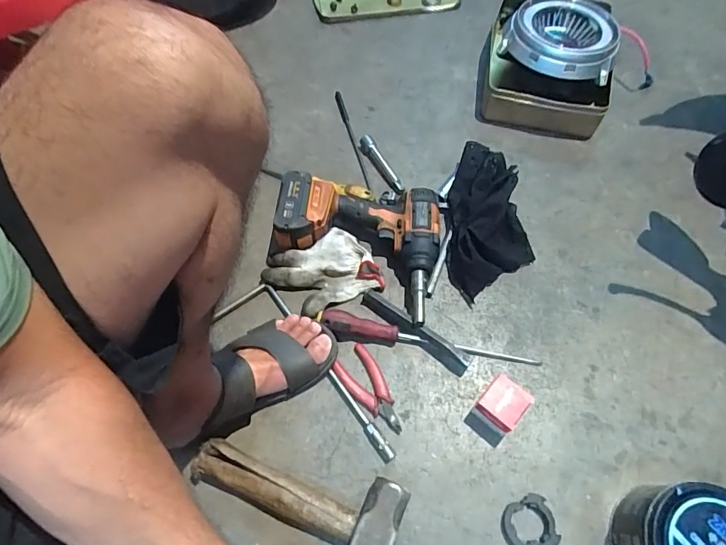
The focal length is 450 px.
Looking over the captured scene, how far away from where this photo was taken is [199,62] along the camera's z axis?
0.798 ft

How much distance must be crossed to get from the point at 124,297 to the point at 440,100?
0.727m

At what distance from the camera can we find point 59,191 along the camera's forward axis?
0.250 m

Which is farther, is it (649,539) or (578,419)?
(578,419)

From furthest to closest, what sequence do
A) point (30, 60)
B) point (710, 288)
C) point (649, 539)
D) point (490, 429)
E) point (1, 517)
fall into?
point (710, 288) > point (490, 429) > point (649, 539) > point (1, 517) > point (30, 60)

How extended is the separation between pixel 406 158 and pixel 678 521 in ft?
2.018

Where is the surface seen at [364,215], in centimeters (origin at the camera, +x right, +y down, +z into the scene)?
(0.3, -8.6, 68.8)

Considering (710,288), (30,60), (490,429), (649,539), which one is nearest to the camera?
(30,60)

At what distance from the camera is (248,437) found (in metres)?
0.577

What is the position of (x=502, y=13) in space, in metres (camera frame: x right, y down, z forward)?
(0.283, -0.526, 0.927)

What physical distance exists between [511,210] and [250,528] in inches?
22.16

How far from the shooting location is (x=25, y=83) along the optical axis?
0.241 meters

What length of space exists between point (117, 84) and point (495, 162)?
602 millimetres

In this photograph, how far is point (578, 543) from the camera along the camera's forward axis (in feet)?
1.693

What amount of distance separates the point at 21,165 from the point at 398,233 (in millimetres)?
479

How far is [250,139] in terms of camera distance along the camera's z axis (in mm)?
296

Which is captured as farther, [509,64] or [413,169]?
[509,64]

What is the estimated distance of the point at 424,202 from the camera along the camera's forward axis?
68.0 centimetres

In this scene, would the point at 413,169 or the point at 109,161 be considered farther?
the point at 413,169

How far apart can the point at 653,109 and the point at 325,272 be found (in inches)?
27.13

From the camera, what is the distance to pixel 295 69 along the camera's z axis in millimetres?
898

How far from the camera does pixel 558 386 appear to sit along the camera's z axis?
0.605m

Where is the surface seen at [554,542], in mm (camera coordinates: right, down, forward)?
(221, 312, 514)
